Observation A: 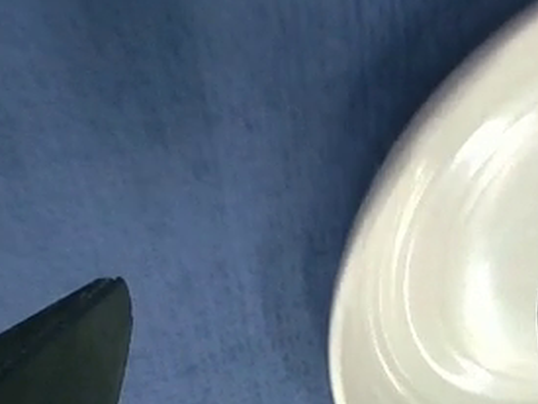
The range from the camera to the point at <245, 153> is 18cm.
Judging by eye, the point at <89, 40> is 16cm from the camera.
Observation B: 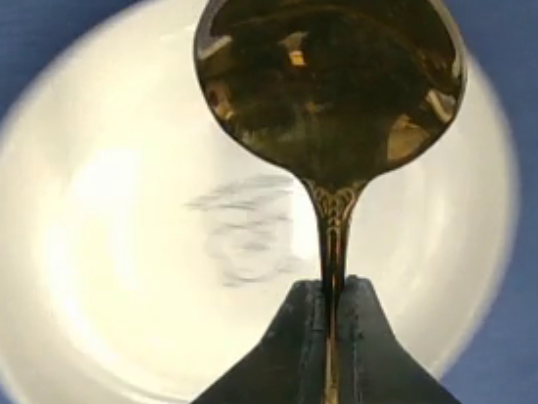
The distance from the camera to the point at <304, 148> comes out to 13cm.
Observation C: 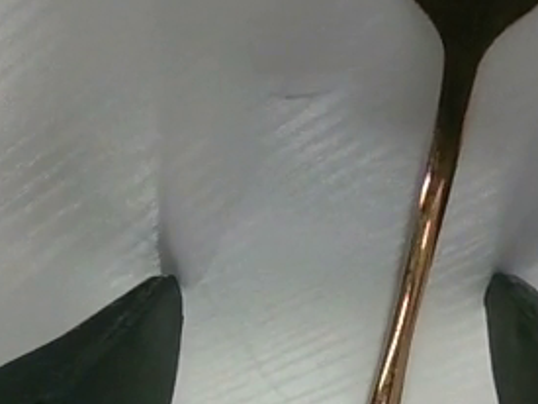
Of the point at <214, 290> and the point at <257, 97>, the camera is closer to the point at <257, 97>.
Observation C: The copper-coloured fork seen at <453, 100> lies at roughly 12cm from the camera.
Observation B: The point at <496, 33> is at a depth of 29cm.
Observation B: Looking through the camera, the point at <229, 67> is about 12cm away.
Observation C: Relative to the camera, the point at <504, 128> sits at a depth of 12cm.
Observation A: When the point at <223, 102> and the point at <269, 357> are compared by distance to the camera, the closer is the point at <223, 102>.
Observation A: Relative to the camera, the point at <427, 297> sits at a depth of 22cm.
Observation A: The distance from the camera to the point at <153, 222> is 19cm.
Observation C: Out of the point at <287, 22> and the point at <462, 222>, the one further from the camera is the point at <462, 222>.
